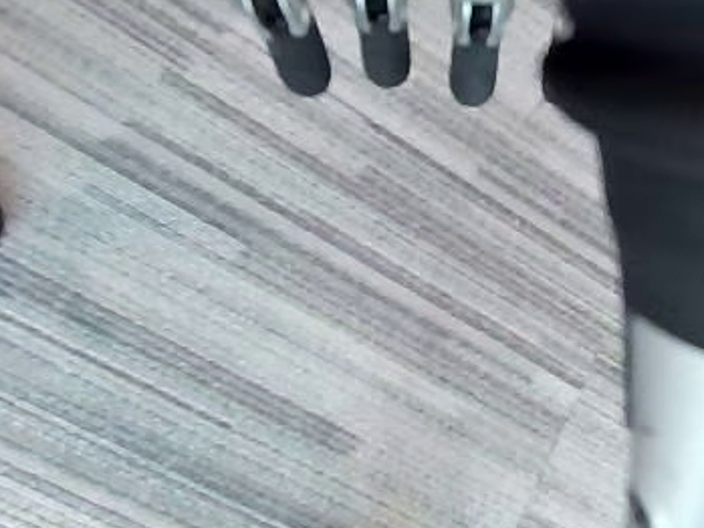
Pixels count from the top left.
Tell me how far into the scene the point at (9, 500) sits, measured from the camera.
53.1 centimetres.
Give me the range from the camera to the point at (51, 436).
53.5 centimetres.
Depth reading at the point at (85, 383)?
53.8 centimetres.
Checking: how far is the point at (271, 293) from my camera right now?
55.2 centimetres.
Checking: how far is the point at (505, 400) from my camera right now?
56.7 centimetres.
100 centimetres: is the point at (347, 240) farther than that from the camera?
No.
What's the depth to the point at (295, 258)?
55.5 centimetres.
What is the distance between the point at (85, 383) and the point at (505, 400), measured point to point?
35.1 centimetres.
